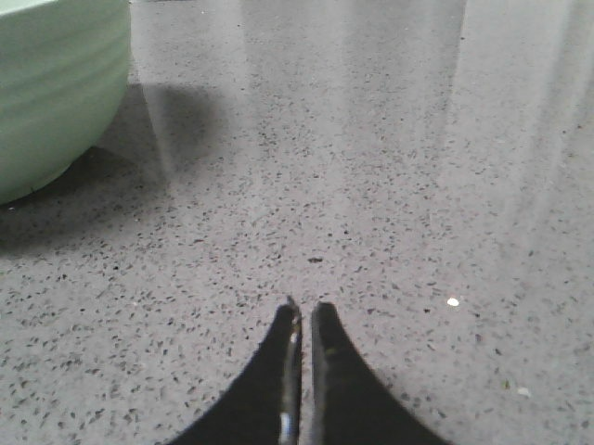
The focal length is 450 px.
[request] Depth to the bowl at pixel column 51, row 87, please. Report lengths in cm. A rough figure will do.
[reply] 19 centimeters
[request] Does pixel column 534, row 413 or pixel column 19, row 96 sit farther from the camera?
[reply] pixel column 19, row 96
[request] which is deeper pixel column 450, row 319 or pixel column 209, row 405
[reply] pixel column 450, row 319
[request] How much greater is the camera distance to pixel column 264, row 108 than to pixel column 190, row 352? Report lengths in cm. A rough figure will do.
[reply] 16 centimeters
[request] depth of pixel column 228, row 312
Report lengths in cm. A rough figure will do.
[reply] 17 centimeters
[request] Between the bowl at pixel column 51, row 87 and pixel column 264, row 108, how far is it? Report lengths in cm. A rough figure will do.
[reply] 15 centimeters
